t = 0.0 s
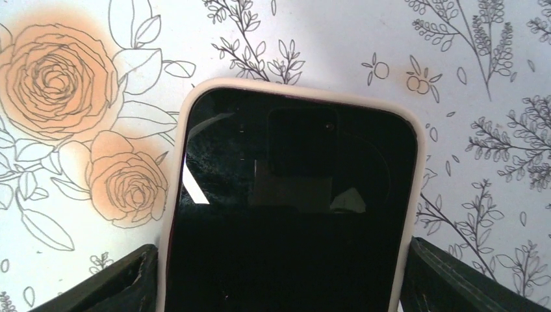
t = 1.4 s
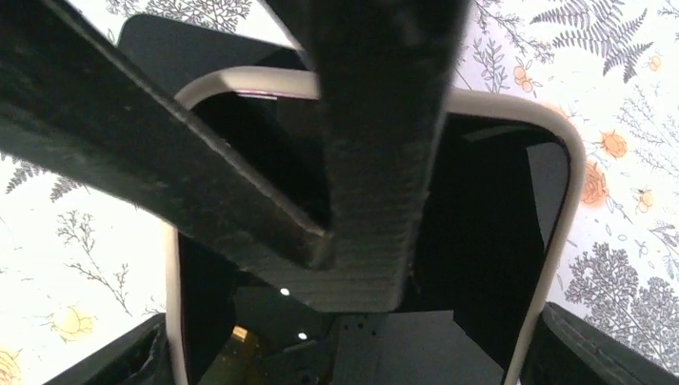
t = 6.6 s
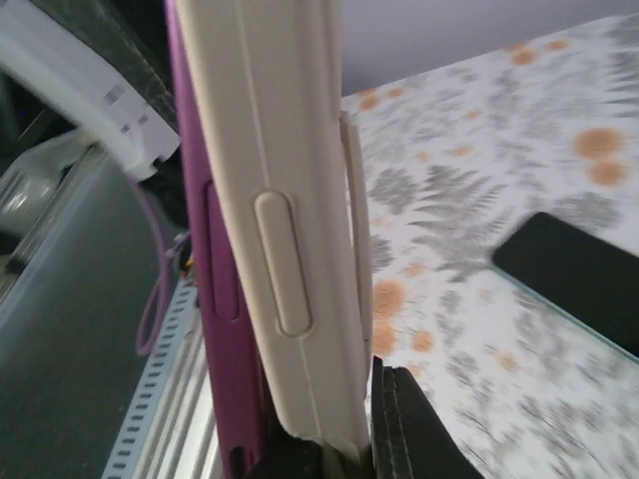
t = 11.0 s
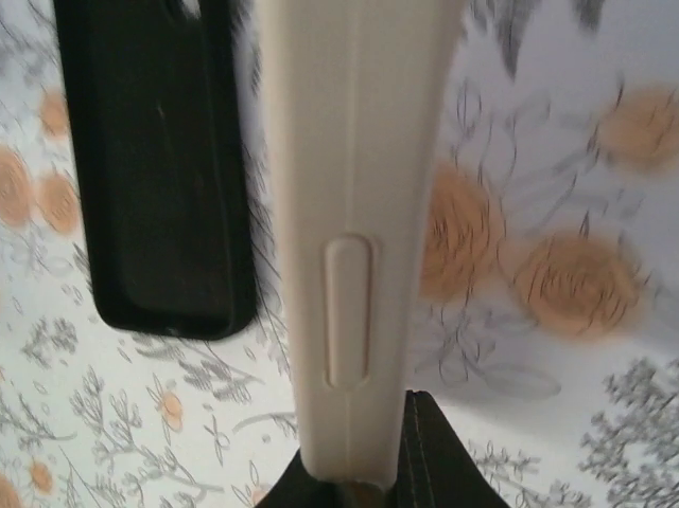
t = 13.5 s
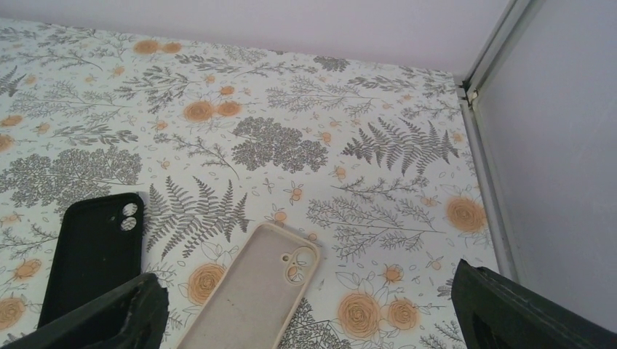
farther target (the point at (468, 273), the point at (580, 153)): the point at (580, 153)
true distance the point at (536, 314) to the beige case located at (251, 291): 0.267 meters
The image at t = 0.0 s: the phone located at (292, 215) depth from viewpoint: 0.093 meters
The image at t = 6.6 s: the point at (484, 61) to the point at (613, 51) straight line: 0.144 meters
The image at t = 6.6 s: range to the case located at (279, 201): 0.043 meters
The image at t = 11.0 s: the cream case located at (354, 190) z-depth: 0.042 meters
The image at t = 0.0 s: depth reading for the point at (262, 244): 0.093 meters
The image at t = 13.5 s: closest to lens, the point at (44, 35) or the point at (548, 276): the point at (548, 276)
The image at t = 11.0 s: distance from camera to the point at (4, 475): 0.292 meters
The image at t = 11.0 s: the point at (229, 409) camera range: 0.181 meters
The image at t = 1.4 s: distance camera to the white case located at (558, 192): 0.072 meters
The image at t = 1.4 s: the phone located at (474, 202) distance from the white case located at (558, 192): 0.015 meters
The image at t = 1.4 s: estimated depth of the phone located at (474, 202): 0.078 meters
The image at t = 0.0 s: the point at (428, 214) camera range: 0.105 meters
